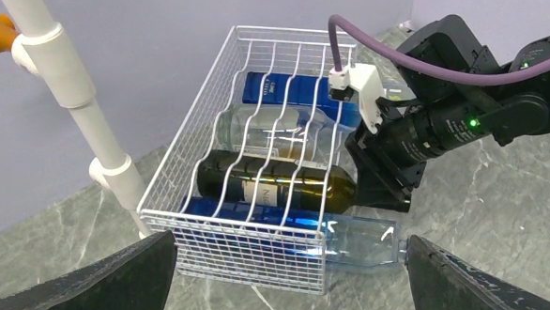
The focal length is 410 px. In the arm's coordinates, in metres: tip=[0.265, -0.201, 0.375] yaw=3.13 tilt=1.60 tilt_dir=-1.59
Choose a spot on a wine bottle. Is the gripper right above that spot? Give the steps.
Wine bottle: at (276, 187)
Going straight down, the gripper lands: below the image
Gap right in the image ≈ -0.043 m
Gap up in the image ≈ 0.254 m
Image right, in the arm's axes = (cos(yaw), sin(yaw)) = (cos(3.13), sin(3.13)) = (-1.000, 0.012)
Image up, in the arm's axes = (-sin(yaw), cos(yaw)) = (-0.012, -1.000)
Move = gap right × image right + gap up × image up = -0.043 × (-1.000, 0.012) + 0.254 × (-0.012, -1.000) = (0.040, -0.255) m
Target = tip + move = (0.265, -0.201) + (0.040, -0.255) = (0.305, -0.456) m
Length of the move = √(0.040² + (-0.255)²) = 0.258 m
Lined up (within 0.02 m)? 0.258 ≥ 0.02, so no
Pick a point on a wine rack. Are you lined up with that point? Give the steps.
Wine rack: at (233, 251)
Going straight down, the gripper lands: below the image
Gap right in the image ≈ -0.089 m
Gap up in the image ≈ 0.169 m
Image right, in the arm's axes = (cos(yaw), sin(yaw)) = (cos(3.13), sin(3.13)) = (-1.000, 0.012)
Image up, in the arm's axes = (-sin(yaw), cos(yaw)) = (-0.012, -1.000)
Move = gap right × image right + gap up × image up = -0.089 × (-1.000, 0.012) + 0.169 × (-0.012, -1.000) = (0.087, -0.170) m
Target = tip + move = (0.265, -0.201) + (0.087, -0.170) = (0.352, -0.371) m
Length of the move = √(0.087² + (-0.170)²) = 0.191 m
Lined up (within 0.02 m)? 0.191 ≥ 0.02, so no
